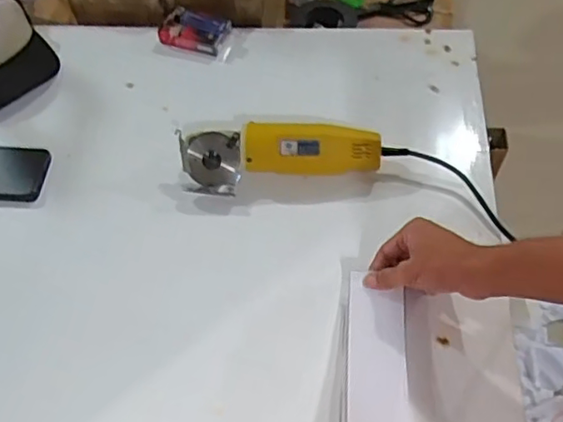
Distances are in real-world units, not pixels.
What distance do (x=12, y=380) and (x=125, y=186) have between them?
0.876ft

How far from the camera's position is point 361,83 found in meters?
0.843

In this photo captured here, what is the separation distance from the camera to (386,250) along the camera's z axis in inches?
24.65

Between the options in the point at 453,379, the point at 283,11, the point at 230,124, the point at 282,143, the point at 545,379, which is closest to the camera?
the point at 453,379

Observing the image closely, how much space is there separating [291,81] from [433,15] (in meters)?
0.362

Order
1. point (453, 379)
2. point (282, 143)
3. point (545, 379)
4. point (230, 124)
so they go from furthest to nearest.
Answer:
1. point (545, 379)
2. point (230, 124)
3. point (282, 143)
4. point (453, 379)

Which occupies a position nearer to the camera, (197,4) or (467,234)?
(467,234)

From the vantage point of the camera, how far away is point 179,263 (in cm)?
68.6

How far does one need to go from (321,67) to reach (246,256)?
32.4 cm

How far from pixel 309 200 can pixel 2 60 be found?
0.514 meters

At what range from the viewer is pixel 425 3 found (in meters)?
1.070

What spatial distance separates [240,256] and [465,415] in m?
0.299

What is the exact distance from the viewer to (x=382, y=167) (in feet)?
2.426

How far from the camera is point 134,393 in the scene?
23.99 inches

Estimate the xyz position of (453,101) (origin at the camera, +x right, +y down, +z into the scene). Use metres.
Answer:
(0.234, -0.148, 0.802)

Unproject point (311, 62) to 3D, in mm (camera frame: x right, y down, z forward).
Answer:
(43, -216, 860)

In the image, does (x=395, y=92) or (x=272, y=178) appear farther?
(x=395, y=92)

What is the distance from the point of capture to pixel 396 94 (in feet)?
2.710

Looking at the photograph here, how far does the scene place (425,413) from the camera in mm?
573

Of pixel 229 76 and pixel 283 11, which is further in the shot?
pixel 283 11

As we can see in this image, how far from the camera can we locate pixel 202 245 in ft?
2.289

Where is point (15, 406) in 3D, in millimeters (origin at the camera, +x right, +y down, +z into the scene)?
(-286, 211, 617)

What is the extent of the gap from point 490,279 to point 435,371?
122 mm
